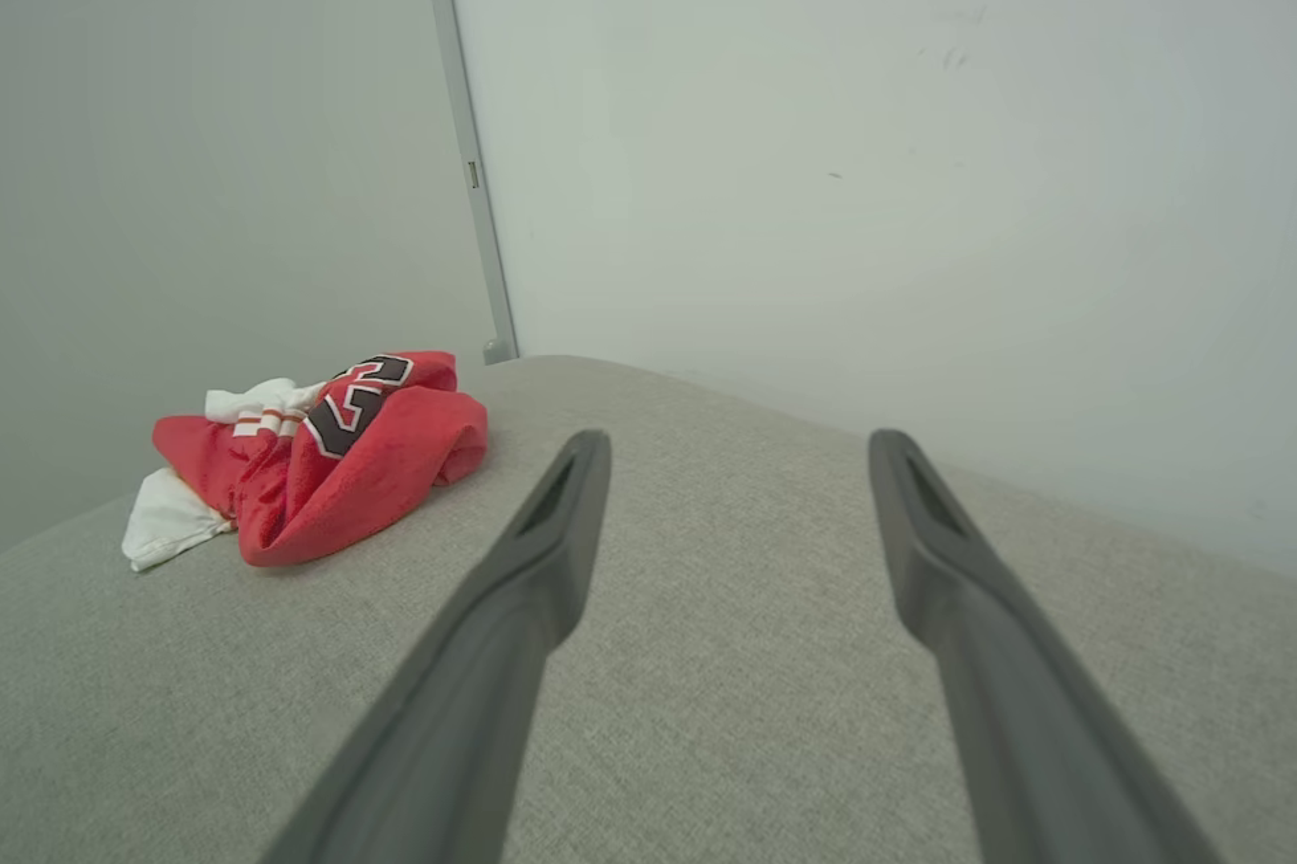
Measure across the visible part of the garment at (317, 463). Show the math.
True size ≈ 20.4 cm
Edge pixels: (137, 502), (487, 427)
Size in the image = √((487 - 137)² + (502 - 427)²) = 358 px
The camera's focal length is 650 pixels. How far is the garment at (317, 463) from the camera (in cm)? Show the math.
Distance from the camera = focal length · true size / size in the image = 650 · 20.4 / 358 = 37.0 cm
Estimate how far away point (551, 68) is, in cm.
79.3
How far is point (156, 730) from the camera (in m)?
0.25
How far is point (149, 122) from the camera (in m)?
0.66
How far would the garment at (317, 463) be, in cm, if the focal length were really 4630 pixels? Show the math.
Distance from the camera = focal length · true size / size in the image = 4630 · 20.4 / 358 = 263.8 cm
